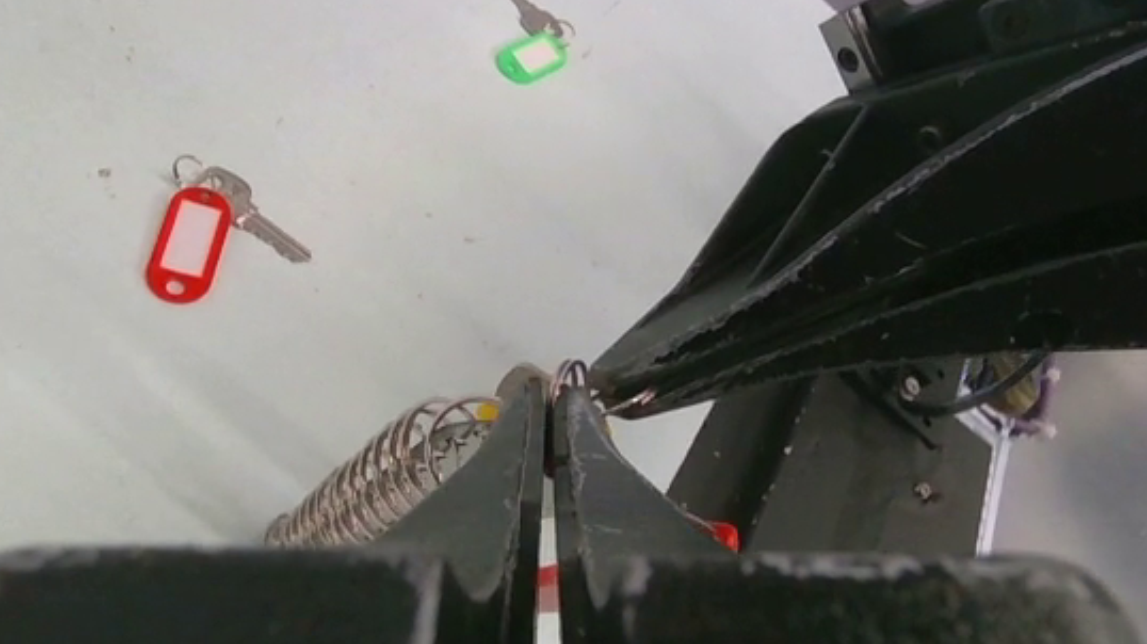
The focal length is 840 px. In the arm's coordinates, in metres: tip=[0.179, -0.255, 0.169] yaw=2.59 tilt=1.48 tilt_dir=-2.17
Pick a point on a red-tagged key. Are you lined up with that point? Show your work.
Red-tagged key: at (197, 224)
Spot straight below the gripper: (326, 602)
Error right in the image ≈ -0.069 m
Error up in the image ≈ 0.127 m
Image right, in the arm's axes = (cos(yaw), sin(yaw)) = (cos(2.59), sin(2.59)) = (-0.852, 0.524)
Image up, in the arm's axes = (-sin(yaw), cos(yaw)) = (-0.524, -0.852)
Move = error right · image right + error up · image up = -0.069 · (-0.852, 0.524) + 0.127 · (-0.524, -0.852) = (-0.008, -0.144) m
Goal = tip + move = (0.179, -0.255) + (-0.008, -0.144) = (0.171, -0.399) m
Distance to move = √((-0.008)² + (-0.144)²) = 0.144 m
Lined up (within 0.02 m)? 0.144 ≥ 0.02, so no
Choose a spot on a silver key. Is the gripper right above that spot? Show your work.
Silver key: at (534, 18)
Spot straight below the gripper: (326, 602)
Error right in the image ≈ 0.068 m
Error up in the image ≈ 0.324 m
Image right, in the arm's axes = (cos(yaw), sin(yaw)) = (cos(2.59), sin(2.59)) = (-0.852, 0.524)
Image up, in the arm's axes = (-sin(yaw), cos(yaw)) = (-0.524, -0.852)
Move = error right · image right + error up · image up = 0.068 · (-0.852, 0.524) + 0.324 · (-0.524, -0.852) = (-0.228, -0.240) m
Goal = tip + move = (0.179, -0.255) + (-0.228, -0.240) = (-0.049, -0.495) m
Distance to move = √((-0.228)² + (-0.240)²) = 0.331 m
Lined up (within 0.02 m)? 0.331 ≥ 0.02, so no
